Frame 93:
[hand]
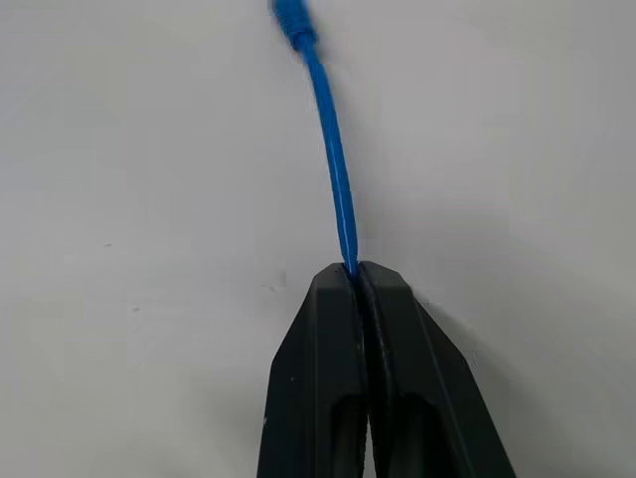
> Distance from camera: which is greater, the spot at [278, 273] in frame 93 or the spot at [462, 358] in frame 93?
spot at [278, 273] in frame 93
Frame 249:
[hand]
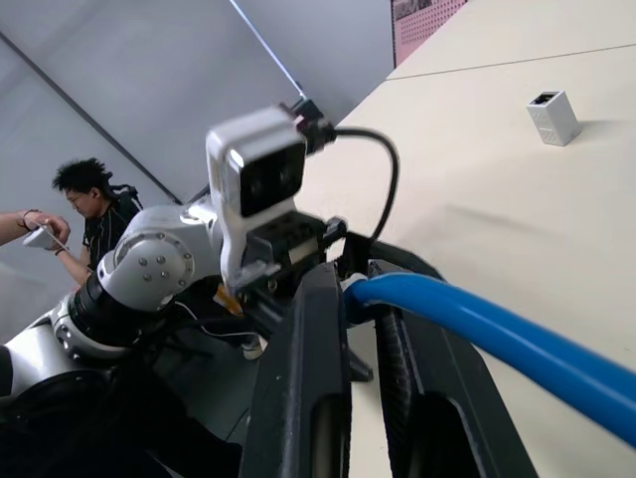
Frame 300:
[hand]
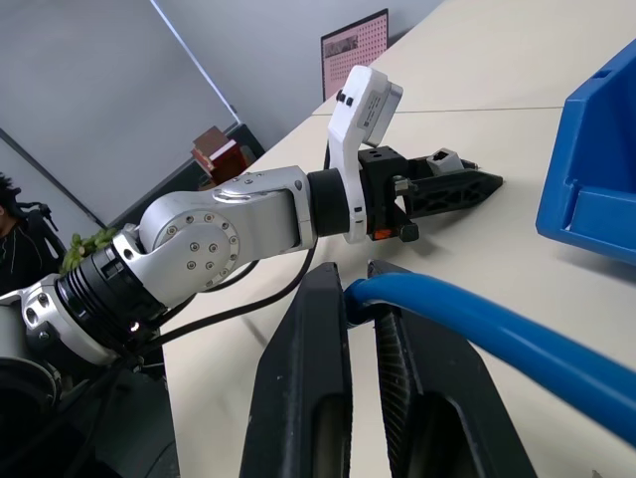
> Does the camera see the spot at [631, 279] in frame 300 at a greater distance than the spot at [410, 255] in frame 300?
No
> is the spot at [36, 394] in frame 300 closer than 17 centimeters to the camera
No
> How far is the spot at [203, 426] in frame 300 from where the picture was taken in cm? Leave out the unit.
27.3
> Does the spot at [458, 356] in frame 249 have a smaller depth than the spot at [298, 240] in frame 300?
Yes
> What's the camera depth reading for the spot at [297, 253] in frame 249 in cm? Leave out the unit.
20.2
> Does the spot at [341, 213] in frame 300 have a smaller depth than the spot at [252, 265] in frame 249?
No
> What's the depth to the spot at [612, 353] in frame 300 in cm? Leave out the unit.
16.5
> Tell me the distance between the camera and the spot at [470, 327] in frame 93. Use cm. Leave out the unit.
10.1
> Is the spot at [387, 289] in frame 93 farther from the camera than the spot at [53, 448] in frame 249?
No
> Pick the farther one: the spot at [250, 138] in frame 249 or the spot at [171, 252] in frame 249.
spot at [171, 252] in frame 249
